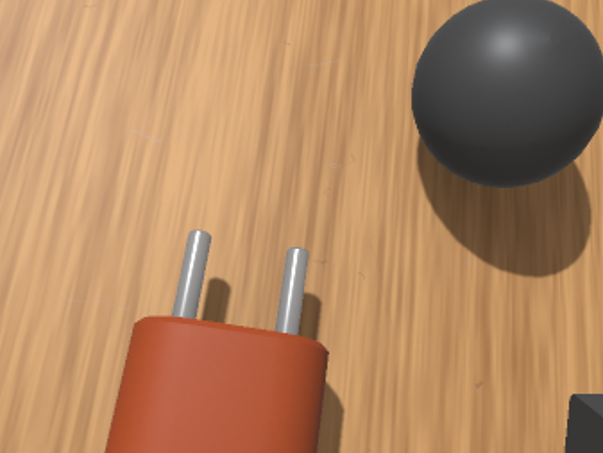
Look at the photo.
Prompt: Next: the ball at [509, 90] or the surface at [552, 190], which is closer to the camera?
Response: The ball at [509, 90]

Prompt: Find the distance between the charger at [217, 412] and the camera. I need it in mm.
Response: Approx. 99 mm

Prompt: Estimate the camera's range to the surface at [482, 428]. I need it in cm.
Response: Approx. 12.8 cm

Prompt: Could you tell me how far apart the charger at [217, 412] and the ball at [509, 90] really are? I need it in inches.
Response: Approx. 3.0 in

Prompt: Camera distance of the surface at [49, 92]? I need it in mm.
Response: Approx. 137 mm

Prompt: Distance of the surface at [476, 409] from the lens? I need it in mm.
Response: Approx. 129 mm

